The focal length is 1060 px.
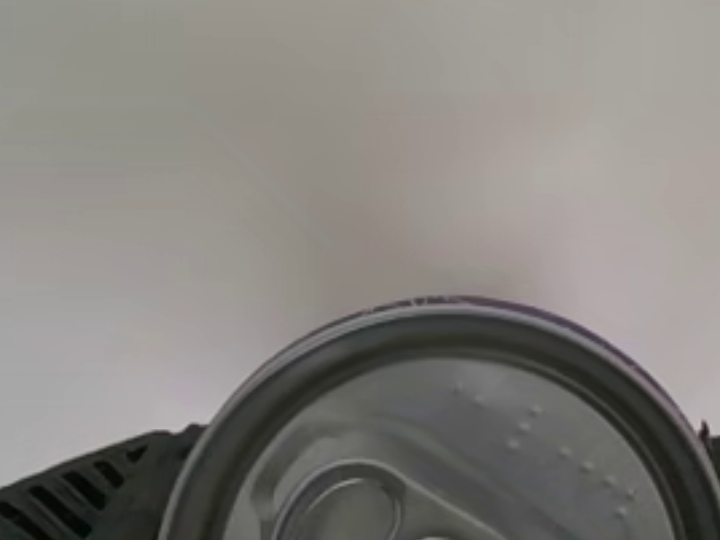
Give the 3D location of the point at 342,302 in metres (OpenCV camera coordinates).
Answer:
(-0.003, 0.008, 0.254)

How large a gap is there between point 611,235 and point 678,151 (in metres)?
0.03

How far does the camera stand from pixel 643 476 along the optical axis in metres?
0.09

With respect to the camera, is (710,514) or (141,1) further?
(141,1)

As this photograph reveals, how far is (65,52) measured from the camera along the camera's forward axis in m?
0.27

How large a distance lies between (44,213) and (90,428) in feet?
0.17

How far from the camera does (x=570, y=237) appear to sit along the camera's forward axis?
0.25m

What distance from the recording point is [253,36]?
0.27 meters

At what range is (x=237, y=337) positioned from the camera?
0.836 ft

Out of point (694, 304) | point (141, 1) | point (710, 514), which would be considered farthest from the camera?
point (141, 1)

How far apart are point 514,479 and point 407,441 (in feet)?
0.04

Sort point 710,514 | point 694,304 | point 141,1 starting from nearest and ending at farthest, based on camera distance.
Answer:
point 710,514 < point 694,304 < point 141,1

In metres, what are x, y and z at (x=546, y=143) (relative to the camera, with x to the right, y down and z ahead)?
(0.045, -0.030, 0.256)

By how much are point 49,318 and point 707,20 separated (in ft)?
0.57

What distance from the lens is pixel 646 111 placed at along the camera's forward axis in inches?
10.06

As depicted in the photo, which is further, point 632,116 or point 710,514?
point 632,116

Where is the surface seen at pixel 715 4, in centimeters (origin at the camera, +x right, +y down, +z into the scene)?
(8.8, -6.6, 25.8)

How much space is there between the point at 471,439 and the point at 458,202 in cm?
16.3

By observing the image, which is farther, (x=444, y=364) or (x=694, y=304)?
(x=694, y=304)

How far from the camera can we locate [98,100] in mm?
267

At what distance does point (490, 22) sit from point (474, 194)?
4.3cm

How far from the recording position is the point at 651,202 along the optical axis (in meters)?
0.25

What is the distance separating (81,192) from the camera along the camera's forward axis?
264 mm
